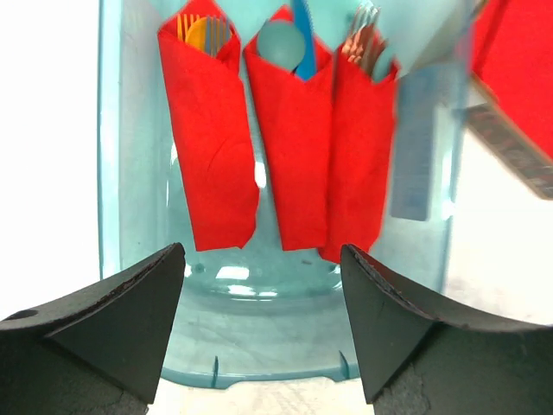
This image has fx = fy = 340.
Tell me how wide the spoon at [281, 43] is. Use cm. Around 4.2cm, I'd say.
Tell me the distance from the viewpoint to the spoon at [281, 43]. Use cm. Roughly 28.7cm from the viewpoint.
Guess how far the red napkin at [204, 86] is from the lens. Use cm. I'd estimate 26.3cm.
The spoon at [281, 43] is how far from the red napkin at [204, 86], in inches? Approximately 3.1in.
